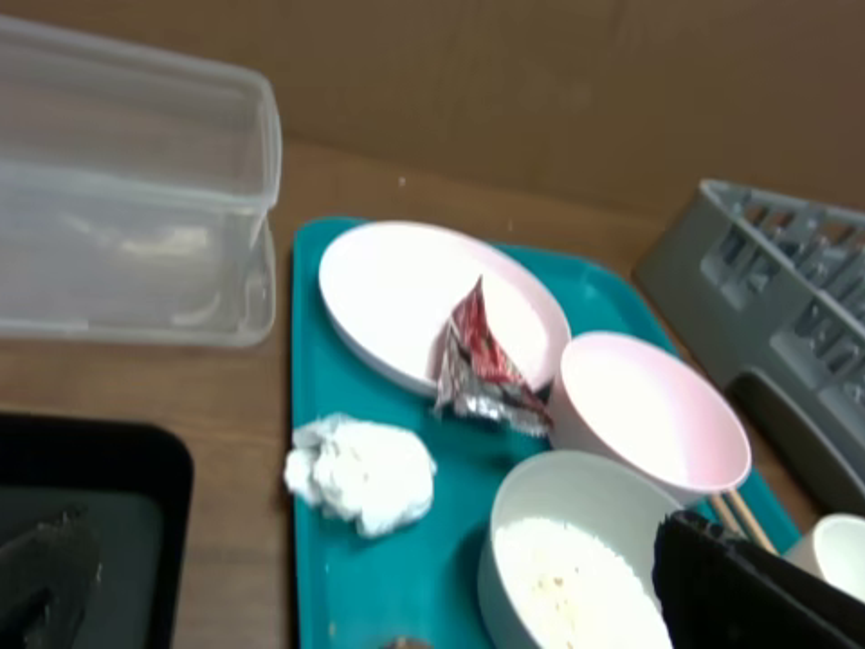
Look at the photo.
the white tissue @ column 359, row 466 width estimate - 5 centimetres
